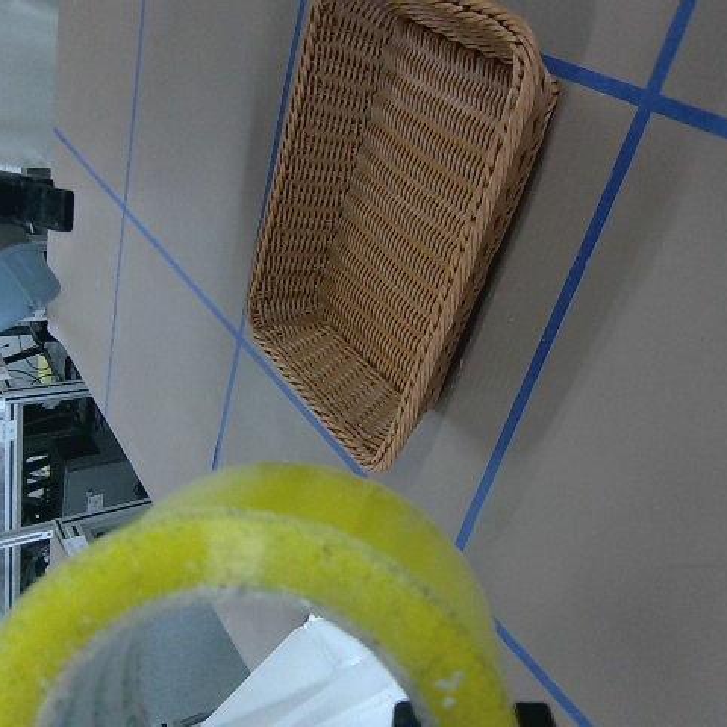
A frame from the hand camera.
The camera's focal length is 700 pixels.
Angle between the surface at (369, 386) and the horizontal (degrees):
57°
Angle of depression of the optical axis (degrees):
36°
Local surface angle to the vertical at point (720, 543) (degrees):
90°
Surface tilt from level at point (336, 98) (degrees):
70°
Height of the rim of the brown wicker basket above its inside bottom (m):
0.060 metres
